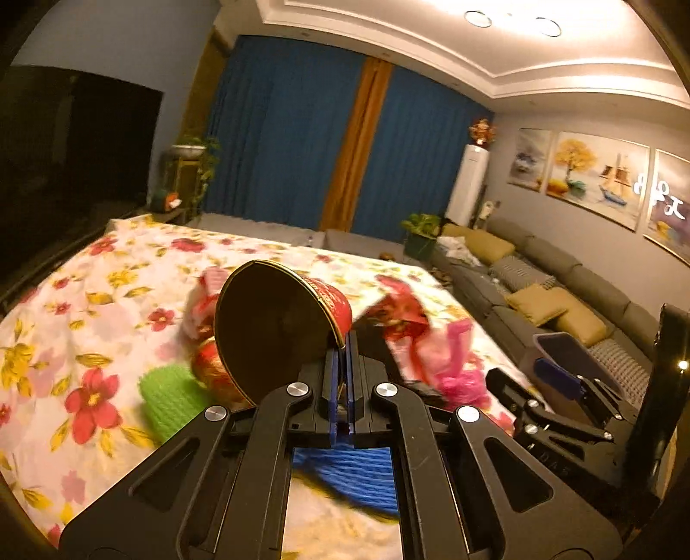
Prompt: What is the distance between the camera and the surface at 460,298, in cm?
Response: 199.7 centimeters

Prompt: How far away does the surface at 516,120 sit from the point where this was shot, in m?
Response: 2.481 meters

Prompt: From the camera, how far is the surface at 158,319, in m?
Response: 0.262 meters

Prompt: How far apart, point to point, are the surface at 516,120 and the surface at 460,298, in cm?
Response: 269.3 centimeters

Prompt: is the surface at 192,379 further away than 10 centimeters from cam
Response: Yes

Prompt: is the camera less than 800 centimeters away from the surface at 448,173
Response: Yes

